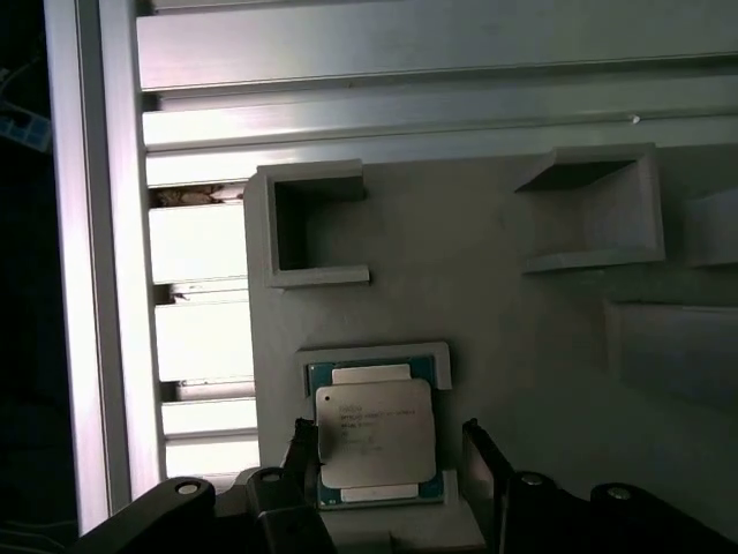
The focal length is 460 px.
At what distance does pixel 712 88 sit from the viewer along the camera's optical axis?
0.188 metres

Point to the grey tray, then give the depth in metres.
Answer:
(520, 346), 0.181 metres

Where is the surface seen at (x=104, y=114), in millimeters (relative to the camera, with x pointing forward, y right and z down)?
(188, -109, -71)

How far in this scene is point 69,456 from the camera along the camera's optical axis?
1.010 m

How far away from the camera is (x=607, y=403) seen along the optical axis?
0.181 meters

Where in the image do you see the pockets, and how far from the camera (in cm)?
[306, 224], 18.0 cm

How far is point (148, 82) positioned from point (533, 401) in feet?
0.665

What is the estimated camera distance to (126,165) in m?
0.187

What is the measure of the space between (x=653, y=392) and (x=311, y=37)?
7.87 inches

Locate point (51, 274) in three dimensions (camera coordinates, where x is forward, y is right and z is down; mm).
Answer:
(1008, -703, -26)

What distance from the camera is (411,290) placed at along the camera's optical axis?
0.592 ft

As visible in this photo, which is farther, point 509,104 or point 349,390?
point 509,104

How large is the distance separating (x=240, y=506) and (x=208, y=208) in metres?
0.122

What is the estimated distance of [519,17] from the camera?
188 mm

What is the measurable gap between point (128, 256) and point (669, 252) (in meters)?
0.219

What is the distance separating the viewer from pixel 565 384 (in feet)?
0.593

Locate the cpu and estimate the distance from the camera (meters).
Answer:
(375,431), 0.165 meters

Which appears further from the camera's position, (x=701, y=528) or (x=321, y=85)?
(x=321, y=85)

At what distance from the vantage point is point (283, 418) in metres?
0.179
